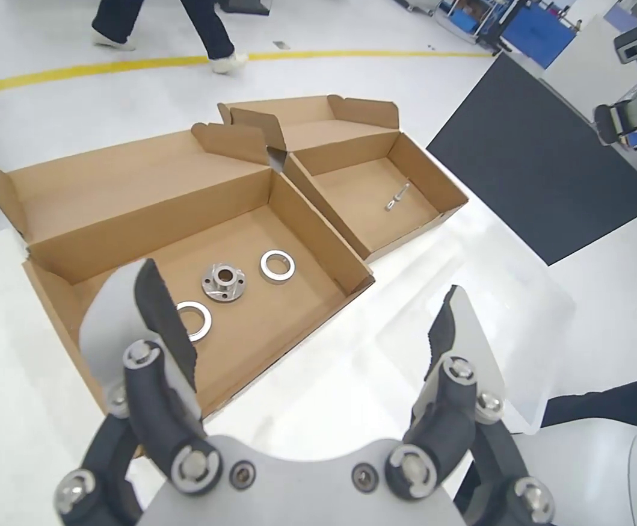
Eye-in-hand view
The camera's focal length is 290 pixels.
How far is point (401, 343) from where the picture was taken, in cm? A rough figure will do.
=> The distance between the lens and point (401, 343) is 43 centimetres.
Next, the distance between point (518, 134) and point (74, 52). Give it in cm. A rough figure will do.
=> A string stretched from point (518, 134) to point (74, 52) would measure 232 centimetres.
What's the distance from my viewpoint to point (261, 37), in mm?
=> Seen from the camera, point (261, 37) lies at a depth of 2427 millimetres.
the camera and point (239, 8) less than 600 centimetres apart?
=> Yes.
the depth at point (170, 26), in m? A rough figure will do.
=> From the viewpoint of this photo, point (170, 26) is 1.99 metres away.
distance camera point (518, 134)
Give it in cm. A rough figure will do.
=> In camera coordinates, point (518, 134) has a depth of 110 centimetres.
